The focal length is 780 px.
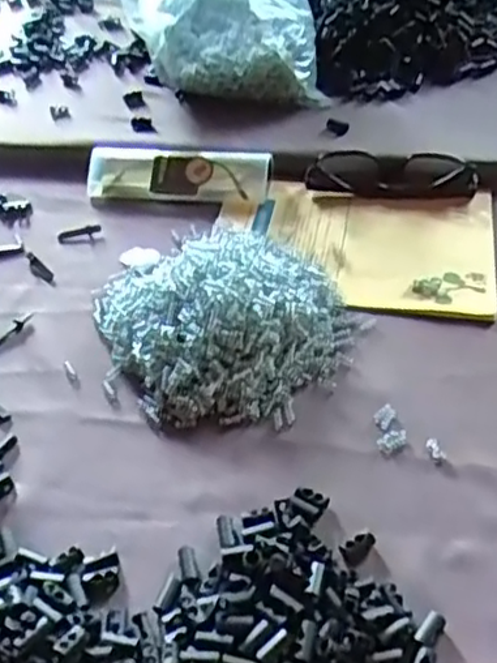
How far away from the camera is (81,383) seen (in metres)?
0.512

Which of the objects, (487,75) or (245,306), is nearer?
(245,306)

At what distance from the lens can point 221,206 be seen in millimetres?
643

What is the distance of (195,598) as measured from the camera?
1.309 ft

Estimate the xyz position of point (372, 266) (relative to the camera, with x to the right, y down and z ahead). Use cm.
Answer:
(9.1, -4.8, 57.3)

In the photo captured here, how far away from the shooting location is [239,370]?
48.5 centimetres

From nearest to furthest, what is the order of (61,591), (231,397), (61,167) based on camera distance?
(61,591), (231,397), (61,167)

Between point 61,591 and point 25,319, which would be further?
point 25,319

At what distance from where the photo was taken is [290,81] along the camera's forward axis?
0.691 m

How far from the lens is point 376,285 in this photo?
561mm

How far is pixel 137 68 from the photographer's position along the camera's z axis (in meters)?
0.793

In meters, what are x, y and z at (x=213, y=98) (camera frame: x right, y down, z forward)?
(-0.033, -0.219, 0.719)

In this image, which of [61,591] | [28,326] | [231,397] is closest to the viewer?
[61,591]

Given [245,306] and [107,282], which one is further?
[107,282]

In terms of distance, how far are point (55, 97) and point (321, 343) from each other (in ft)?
1.362

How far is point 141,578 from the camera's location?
0.412 metres

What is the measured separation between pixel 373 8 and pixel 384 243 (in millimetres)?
292

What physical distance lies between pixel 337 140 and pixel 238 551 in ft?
1.265

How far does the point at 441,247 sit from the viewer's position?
0.574 m

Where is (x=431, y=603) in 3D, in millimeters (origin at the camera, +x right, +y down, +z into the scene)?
(90, 134, 399)

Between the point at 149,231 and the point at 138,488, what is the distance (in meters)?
0.236

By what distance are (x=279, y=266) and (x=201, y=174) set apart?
0.466 ft

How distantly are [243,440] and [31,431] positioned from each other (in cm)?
13.3
